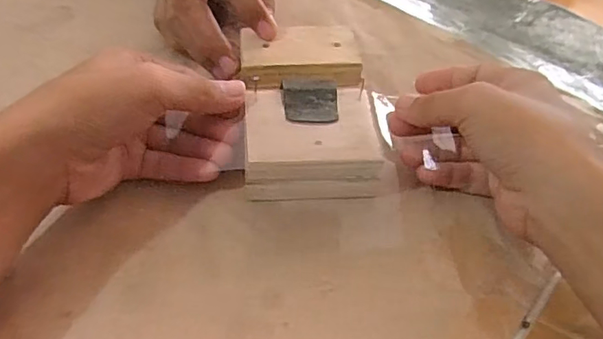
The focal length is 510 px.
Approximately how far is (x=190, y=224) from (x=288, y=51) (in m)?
0.14

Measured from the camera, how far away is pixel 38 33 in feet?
1.33

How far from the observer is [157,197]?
0.30 metres

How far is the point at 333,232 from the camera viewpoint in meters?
0.30

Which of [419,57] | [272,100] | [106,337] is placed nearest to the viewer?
[106,337]

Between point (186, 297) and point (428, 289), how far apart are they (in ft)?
0.41

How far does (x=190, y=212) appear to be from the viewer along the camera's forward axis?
0.30 meters

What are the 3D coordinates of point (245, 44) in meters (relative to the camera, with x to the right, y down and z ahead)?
(-0.038, -0.086, 0.354)

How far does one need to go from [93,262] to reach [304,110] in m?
0.15

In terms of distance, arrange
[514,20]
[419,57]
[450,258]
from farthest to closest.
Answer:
[514,20], [419,57], [450,258]

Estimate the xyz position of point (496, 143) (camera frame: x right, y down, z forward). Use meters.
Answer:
(0.097, -0.013, 0.256)

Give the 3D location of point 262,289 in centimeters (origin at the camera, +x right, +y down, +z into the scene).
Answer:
(-2.0, 6.3, 27.0)

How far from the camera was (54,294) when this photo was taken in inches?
10.23

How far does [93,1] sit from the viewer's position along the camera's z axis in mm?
439

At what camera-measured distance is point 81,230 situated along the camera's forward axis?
28.5cm

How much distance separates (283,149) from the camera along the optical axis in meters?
0.29

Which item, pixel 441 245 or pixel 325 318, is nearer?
pixel 325 318

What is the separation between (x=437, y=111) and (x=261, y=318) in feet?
0.48

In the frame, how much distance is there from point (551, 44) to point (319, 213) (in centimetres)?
27.9

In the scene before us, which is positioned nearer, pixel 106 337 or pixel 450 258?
pixel 106 337

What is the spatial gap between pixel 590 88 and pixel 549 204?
0.693ft

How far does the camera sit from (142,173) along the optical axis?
1.006 ft
